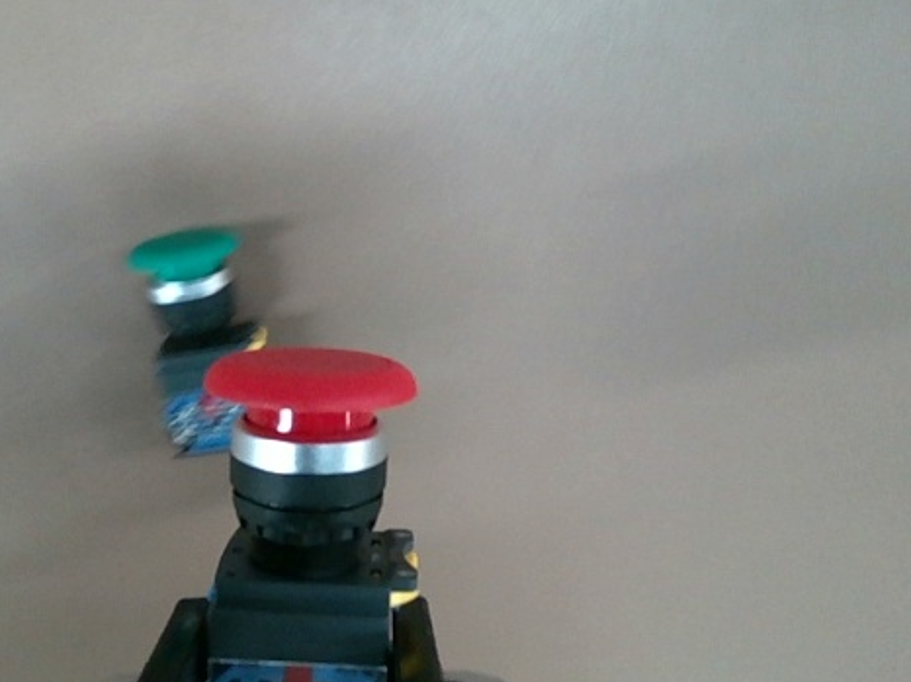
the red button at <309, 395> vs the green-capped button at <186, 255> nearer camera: red button
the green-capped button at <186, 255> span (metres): 0.038
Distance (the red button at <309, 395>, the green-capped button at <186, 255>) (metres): 0.143
